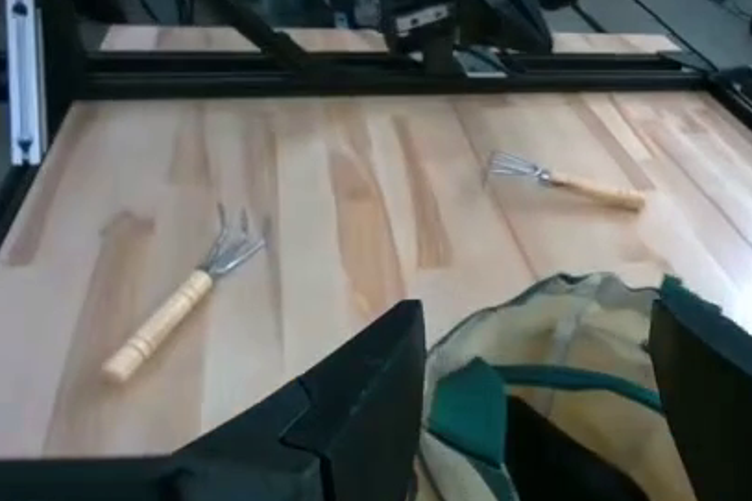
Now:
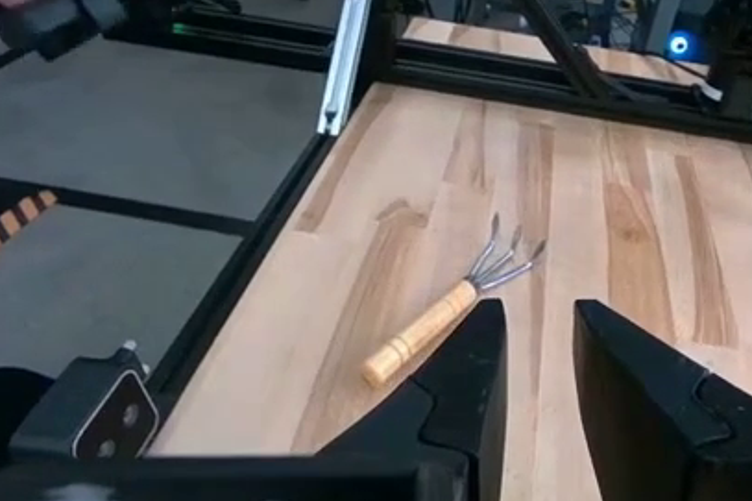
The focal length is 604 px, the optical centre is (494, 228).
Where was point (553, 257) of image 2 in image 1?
[285, 231]
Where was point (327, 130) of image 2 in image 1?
[26, 160]
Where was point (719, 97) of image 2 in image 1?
[421, 58]
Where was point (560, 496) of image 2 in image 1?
hidden
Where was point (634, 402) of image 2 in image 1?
on the gripper
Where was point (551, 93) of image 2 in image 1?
[267, 81]
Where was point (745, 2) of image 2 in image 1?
out of view
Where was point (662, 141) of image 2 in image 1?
[379, 106]
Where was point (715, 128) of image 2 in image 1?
[424, 86]
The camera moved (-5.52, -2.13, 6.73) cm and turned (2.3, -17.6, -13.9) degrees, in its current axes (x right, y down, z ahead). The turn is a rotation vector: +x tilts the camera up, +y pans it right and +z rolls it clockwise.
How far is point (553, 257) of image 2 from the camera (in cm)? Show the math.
Same point in image 1: (285, 231)
Lens distortion: small
Corrected for the turn = (285, 231) rotated by (-2.3, 17.6, 13.9) degrees = (479, 229)
Shift in x = 479 - 553 = -74 px
Pixels from centre = 479 - 494 = -15 px
Depth = (focal length * move right - pixels from centre * move ahead) / shift = (604 * (-5.52) - (-15) * 6.73) / (-74) = (-3334.08 - (-100.95)) / (-74) = -3233.13 / (-74) = 43.7 cm
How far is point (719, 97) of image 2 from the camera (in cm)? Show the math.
Same point in image 1: (421, 58)
Lens distortion: small
Corrected for the turn = (421, 58) rotated by (-2.3, 17.6, 13.9) degrees = (647, 91)
Shift in x = 647 - 719 = -72 px
Pixels from centre = 647 - 494 = 153 px
Depth = (focal length * move right - pixels from centre * move ahead) / shift = (604 * (-5.52) - 153 * 6.73) / (-72) = (-3334.08 - 1029.69) / (-72) = -4363.77 / (-72) = 60.6 cm
